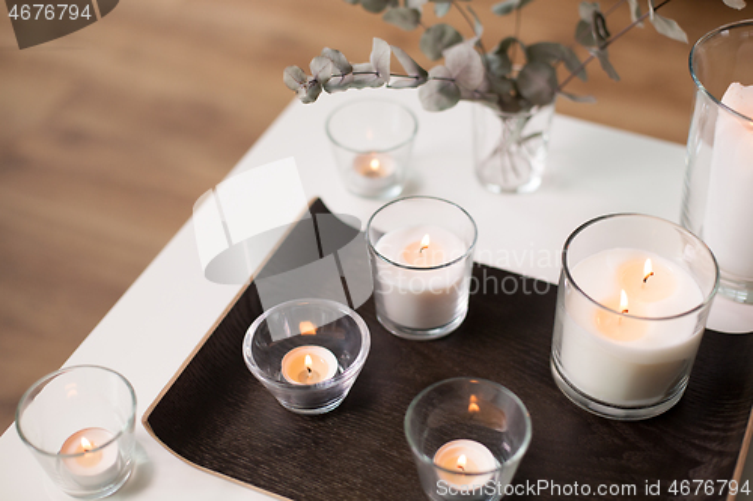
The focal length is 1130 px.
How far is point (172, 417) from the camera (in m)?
0.75
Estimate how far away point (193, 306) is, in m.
0.85
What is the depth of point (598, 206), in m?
0.92
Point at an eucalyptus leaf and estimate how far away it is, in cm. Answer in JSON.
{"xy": [464, 65], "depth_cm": 80.1}
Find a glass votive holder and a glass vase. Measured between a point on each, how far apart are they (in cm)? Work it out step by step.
Glass votive holder: at (630, 315), depth: about 67.5 cm
Glass vase: at (511, 148), depth: about 93.4 cm
Difference in the image plane: about 13.0 cm
Depth difference = 93.4 - 67.5 = 25.9 cm
Total distance = sqrt(difference in the image plane^2 + depth difference^2) = sqrt(13.0^2 + 25.9^2) = 29.0 cm
